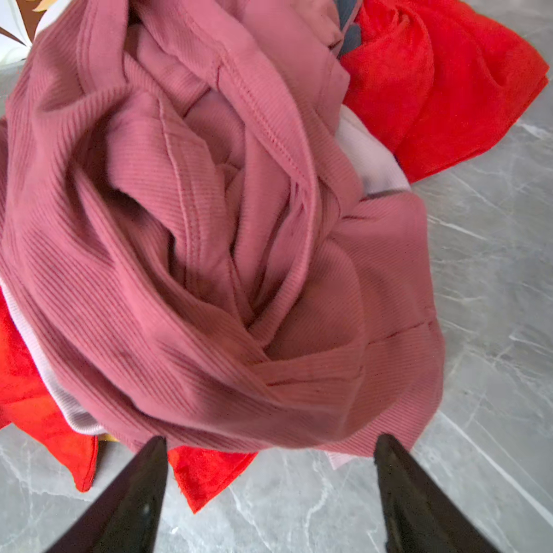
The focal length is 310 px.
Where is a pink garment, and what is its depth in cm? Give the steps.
Position in the image: (221, 292)
Opposite edges: (36, 336), (350, 164)
Apparent size = sqrt((350 - 36)**2 + (336 - 164)**2) = 358 px
Real size ~ 15.4 cm
Depth = focal length * real size / apparent size = 310 * 15.4 / 358 = 13.3 cm
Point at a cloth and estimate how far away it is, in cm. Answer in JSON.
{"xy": [461, 73], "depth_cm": 24.5}
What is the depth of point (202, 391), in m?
0.110
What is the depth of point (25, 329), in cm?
17.6
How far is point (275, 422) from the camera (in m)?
0.119
